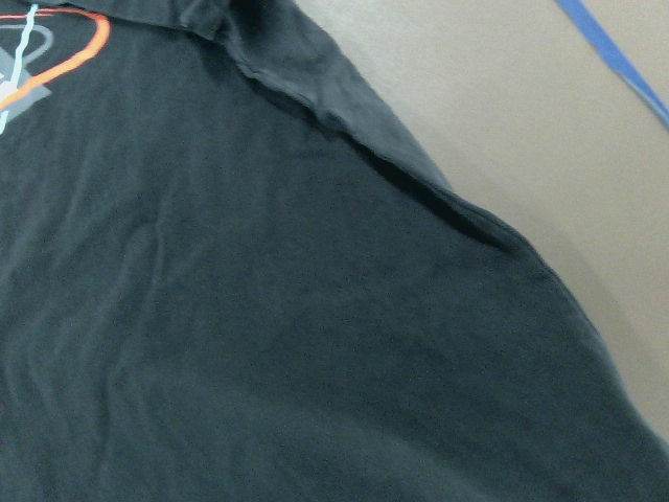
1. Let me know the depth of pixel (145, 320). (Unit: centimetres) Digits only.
26.1
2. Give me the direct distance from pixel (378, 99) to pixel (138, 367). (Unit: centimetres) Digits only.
19.3
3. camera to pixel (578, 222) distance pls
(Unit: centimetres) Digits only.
23.8
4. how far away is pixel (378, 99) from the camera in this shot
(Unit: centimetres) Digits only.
26.5
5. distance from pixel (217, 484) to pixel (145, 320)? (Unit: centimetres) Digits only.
9.2
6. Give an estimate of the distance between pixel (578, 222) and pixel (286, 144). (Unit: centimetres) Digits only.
15.6
